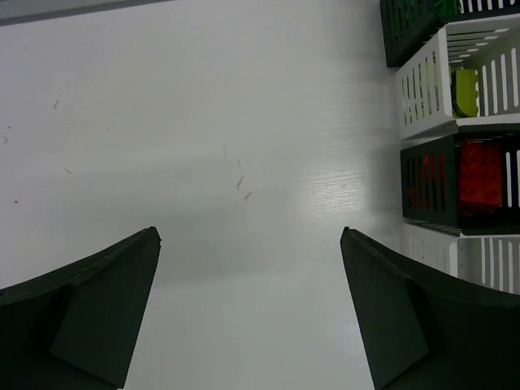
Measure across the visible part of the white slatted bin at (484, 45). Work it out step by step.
Actual size ~ 8.2 cm
Edges: (454, 23), (464, 125)
Size in pixels = sqrt((464 - 454)**2 + (125 - 23)**2) = 102 px
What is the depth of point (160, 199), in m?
0.36
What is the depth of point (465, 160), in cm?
29.0
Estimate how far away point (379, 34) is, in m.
0.35
